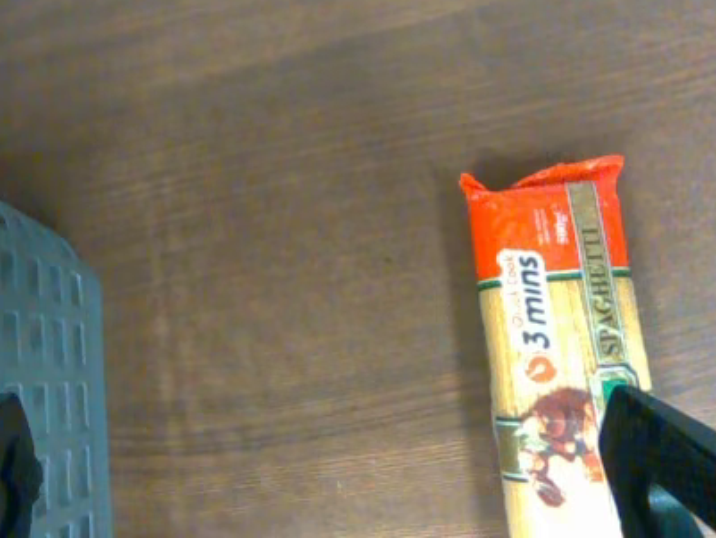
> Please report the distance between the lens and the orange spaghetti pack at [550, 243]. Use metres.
0.325 meters.
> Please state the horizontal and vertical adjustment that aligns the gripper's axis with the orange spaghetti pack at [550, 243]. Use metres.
0.130 meters to the right; 0.084 meters down.
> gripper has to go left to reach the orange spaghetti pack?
Nope.
